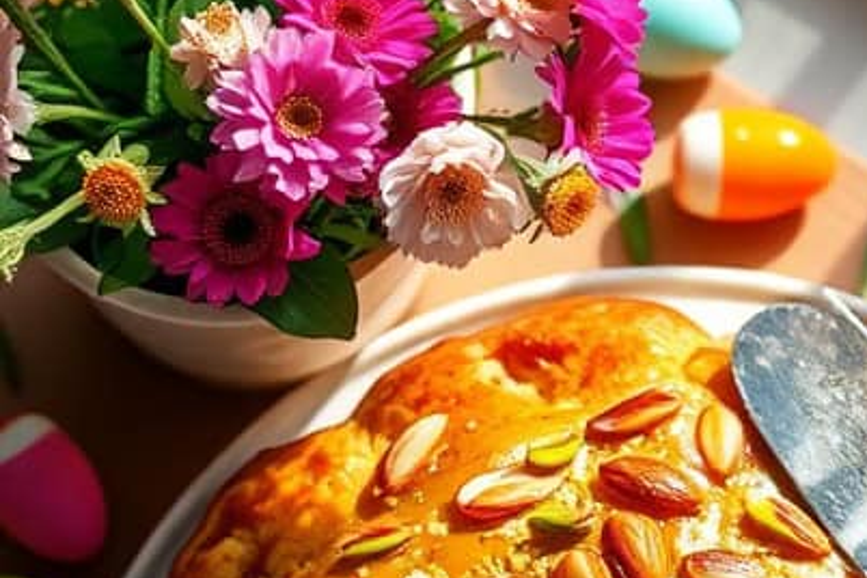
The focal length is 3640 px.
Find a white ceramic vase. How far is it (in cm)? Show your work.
Position in the image: (244, 331)
Edge pixels: (46, 264), (408, 315)
Span in the image = sqrt((408 - 46)^2 + (315 - 264)^2) = 366 px
Actual span: about 10.7 cm
Depth = focal length * actual span / span in the image = 3640 * 10.7 / 366 = 106.4 cm
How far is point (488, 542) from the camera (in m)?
0.98
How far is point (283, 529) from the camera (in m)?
1.01
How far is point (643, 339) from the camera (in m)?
1.02
